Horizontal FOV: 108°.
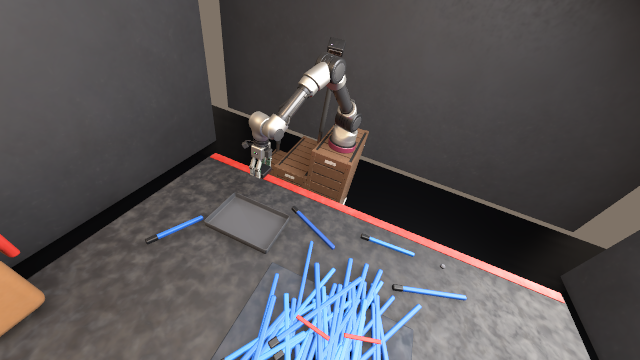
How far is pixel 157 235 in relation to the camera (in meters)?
0.968

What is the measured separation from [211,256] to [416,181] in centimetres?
251.9

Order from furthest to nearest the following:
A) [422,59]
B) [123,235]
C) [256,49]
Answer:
[256,49] → [422,59] → [123,235]

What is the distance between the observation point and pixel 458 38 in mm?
2064

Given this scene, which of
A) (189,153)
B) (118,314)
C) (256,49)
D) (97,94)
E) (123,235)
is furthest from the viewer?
(256,49)

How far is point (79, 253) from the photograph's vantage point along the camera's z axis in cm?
88.3

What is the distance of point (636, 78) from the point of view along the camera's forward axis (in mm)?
1813

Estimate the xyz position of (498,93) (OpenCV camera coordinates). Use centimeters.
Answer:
(165.9, -80.4, 218.0)

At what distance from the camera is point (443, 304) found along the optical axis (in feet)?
3.217

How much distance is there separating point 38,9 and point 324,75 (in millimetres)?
1485

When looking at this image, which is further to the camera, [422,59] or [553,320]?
[422,59]

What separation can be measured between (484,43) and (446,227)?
169.3cm

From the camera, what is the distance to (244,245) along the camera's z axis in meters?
1.026

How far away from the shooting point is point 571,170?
91.03 inches

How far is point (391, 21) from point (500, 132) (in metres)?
1.527

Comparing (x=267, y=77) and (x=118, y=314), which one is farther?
(x=267, y=77)

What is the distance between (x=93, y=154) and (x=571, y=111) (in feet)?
12.556

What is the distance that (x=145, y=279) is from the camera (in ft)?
2.805

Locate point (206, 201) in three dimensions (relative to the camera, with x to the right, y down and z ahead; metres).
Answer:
(-0.567, 0.107, 1.171)

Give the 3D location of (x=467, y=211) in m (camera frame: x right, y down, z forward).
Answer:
(1.637, 0.350, 2.602)

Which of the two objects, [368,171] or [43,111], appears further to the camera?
[368,171]

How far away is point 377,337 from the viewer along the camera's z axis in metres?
0.813

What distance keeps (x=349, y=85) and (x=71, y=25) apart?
2175mm
